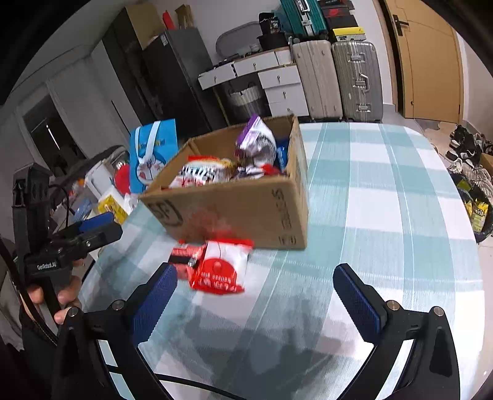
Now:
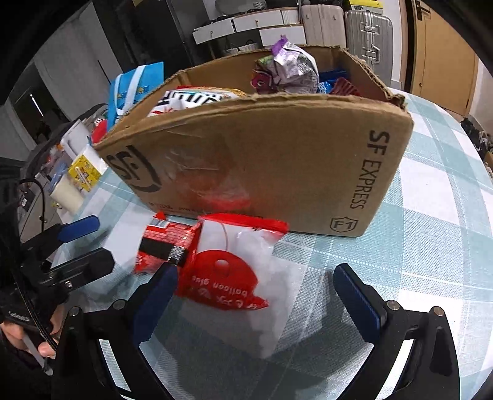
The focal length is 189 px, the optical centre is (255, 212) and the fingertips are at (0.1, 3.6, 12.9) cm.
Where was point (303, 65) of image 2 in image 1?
[262, 141]
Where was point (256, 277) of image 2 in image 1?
[236, 271]
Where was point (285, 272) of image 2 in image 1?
[257, 271]
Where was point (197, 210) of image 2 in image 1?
[204, 236]
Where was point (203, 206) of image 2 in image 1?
[208, 234]
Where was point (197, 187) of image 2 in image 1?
[204, 224]
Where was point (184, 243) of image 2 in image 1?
[197, 256]
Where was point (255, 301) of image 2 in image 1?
[235, 285]
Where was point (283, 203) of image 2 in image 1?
[250, 230]
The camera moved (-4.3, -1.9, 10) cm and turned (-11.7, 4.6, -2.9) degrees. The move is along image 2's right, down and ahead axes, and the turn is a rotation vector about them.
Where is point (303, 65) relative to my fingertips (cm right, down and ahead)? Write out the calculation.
In image 1: (262, 141)
Lens distortion: too large to triangulate
Depth by eye ≈ 11.8 cm
Right of the camera ≈ 4.0 cm
Down from the camera ≈ -12.2 cm
From the fingertips = (right, down, depth) − fingertips = (4.0, -12.2, 11.8) − (0.1, 3.6, 12.9) = (3.9, -15.8, -1.1) cm
Between the fingers? no
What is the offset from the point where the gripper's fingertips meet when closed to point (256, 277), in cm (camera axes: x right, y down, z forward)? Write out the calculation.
In image 1: (236, 271)
Lens distortion: small
With the camera's turn undone = (236, 271) rotated by (11.7, -4.6, 2.9) degrees = (220, 230)
Disparity in y = 230 − 277 = -47 px
Pixels from centre = 230 − 212 = 18 px
Depth = (focal length × move down − pixels from centre × move ahead) ÷ disparity = (189 × (-1.9) − 18 × 10) ÷ (-47) = (-359.1 − 180) ÷ (-47) = -539.1 ÷ (-47) = 11.5 cm
Right of the camera ≈ 0.1 cm
Down from the camera ≈ 4.1 cm
From the fingertips = (right, down, depth) − fingertips = (0.1, 4.1, 11.5) − (0.1, 3.6, 12.9) = (0.0, 0.5, -1.4) cm
Between the fingers? yes
